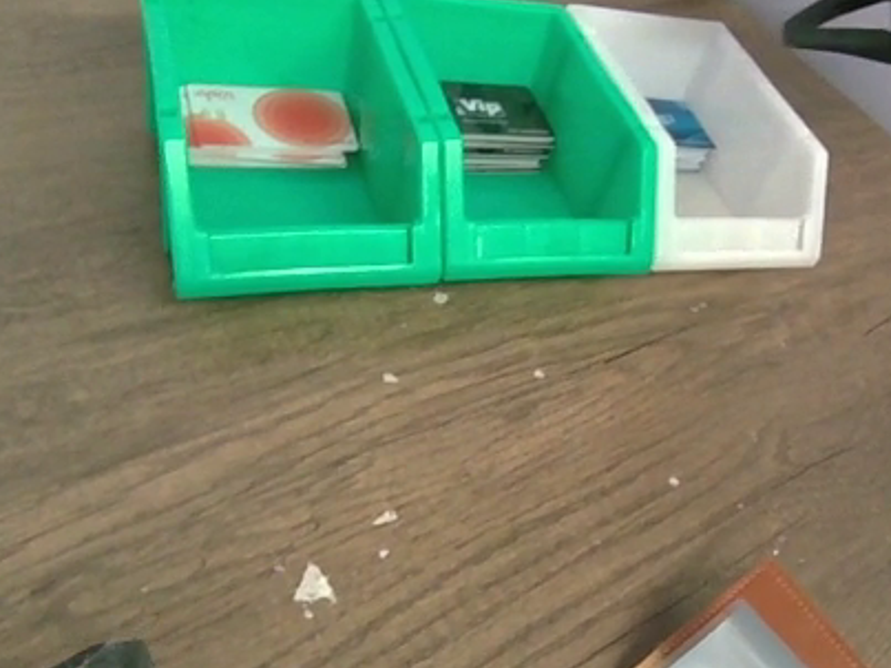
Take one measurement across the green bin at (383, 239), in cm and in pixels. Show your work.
Real span ≈ 12.3 cm
Edge pixels: (156, 131), (431, 115)
Span in pixels = √((431 - 156)² + (131 - 115)²) = 275 px
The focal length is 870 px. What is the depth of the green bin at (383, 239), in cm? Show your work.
Distance = focal length · real span / span in pixels = 870 · 12.3 / 275 = 38.9 cm
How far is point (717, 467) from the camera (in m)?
0.436
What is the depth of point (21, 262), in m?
0.388
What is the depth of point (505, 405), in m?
0.420
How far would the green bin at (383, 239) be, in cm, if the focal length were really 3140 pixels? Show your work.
Distance = focal length · real span / span in pixels = 3140 · 12.3 / 275 = 140.4 cm
